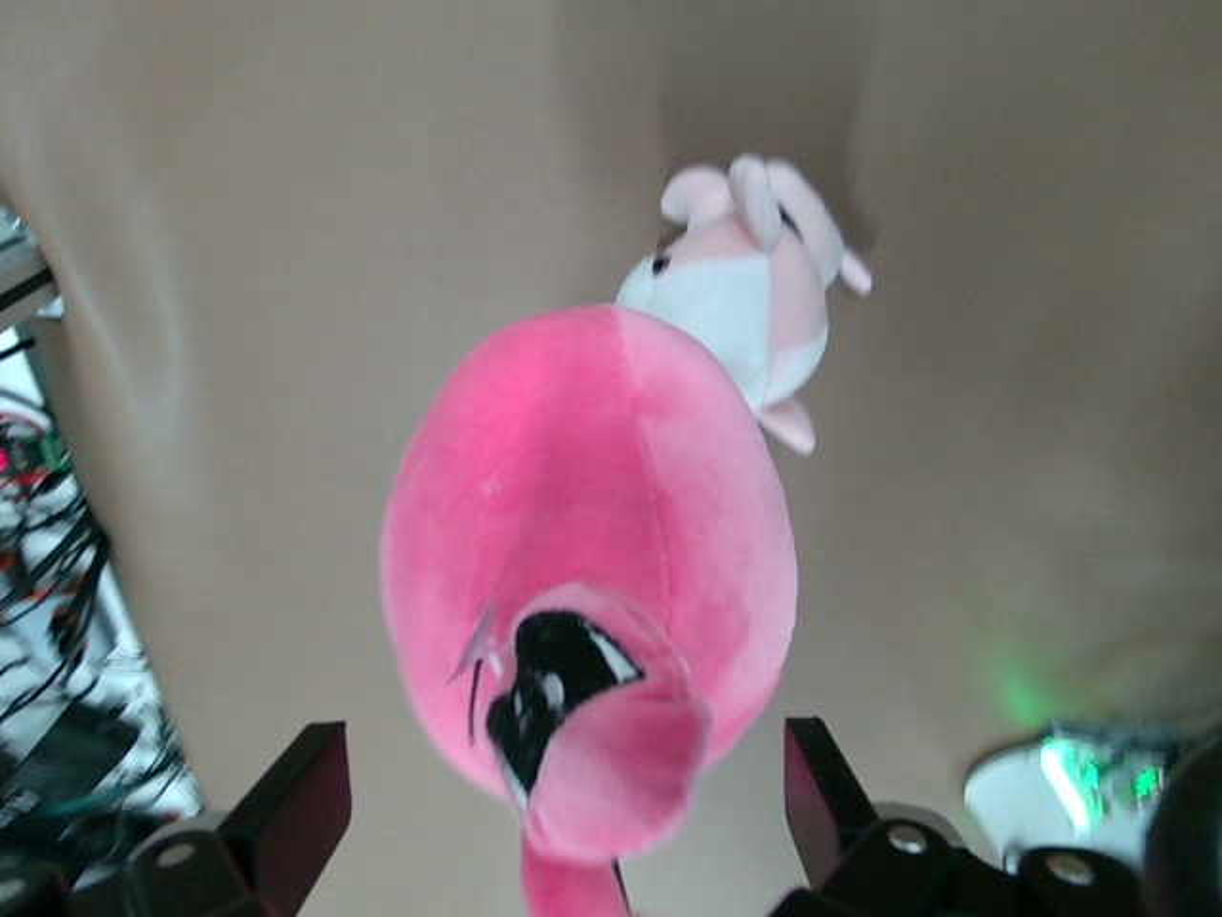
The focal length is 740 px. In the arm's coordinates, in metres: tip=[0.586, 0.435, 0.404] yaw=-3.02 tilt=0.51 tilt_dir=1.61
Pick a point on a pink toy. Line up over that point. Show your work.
Pink toy: pixel (592, 568)
Spot straight below the gripper: (567, 730)
Error right in the picture ~ 0.005 m
Error up in the picture ~ 0.028 m
Picture right, in the arm's axes = (cos(yaw), sin(yaw)) = (cos(-3.02), sin(-3.02)) = (-0.993, -0.121)
Picture up, in the arm's axes = (-sin(yaw), cos(yaw)) = (0.121, -0.993)
Move = error right * picture right + error up * picture up = 0.005 * (-0.993, -0.121) + 0.028 * (0.121, -0.993) = (-0.002, -0.028) m
Goal = tip + move = (0.586, 0.435) + (-0.002, -0.028) = (0.584, 0.407) m
Length of the move = sqrt((-0.002)**2 + (-0.028)**2) = 0.028 m
Lined up before moving (within 0.02 m)? 0.028 >= 0.02, so no
